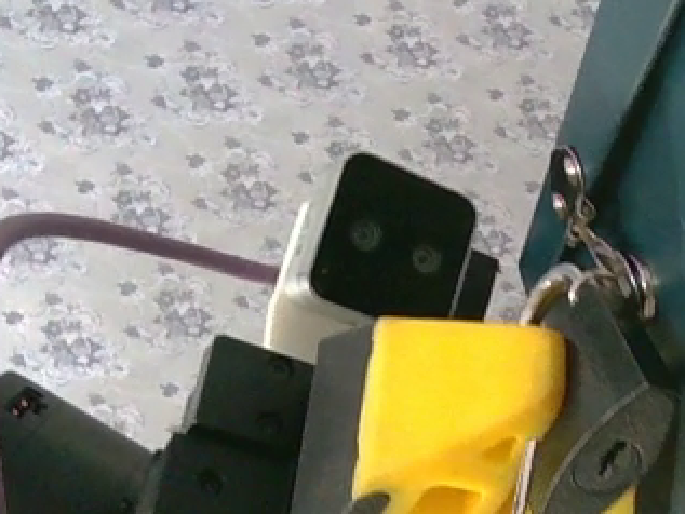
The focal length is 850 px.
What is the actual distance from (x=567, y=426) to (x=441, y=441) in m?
0.02

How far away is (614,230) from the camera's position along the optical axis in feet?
0.46

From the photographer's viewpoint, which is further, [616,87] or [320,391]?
[320,391]

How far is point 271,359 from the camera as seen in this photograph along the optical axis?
0.20 metres

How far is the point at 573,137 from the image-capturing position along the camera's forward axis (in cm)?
14.2

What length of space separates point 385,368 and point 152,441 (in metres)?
0.58

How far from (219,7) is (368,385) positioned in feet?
2.10

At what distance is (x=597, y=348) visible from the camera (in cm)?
12.8

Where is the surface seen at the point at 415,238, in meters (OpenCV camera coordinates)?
(0.020, -0.005, 0.227)

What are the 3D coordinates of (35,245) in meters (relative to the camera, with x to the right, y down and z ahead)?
(-0.236, -0.007, 0.706)

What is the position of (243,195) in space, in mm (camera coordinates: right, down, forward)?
(-78, -49, 720)

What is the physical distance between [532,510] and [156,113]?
638mm

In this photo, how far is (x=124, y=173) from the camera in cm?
71.6

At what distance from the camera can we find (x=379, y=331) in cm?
15.4

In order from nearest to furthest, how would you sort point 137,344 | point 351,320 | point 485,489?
point 485,489
point 351,320
point 137,344

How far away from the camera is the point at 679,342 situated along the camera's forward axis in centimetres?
12.1

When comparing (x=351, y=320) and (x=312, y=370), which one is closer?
(x=312, y=370)

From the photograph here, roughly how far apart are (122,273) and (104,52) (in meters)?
0.18

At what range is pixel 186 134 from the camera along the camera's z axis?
723mm

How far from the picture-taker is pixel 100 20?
0.73 m

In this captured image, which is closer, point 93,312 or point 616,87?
point 616,87

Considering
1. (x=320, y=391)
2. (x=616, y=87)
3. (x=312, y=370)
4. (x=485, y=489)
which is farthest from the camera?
(x=312, y=370)

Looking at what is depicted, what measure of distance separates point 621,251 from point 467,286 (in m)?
0.10
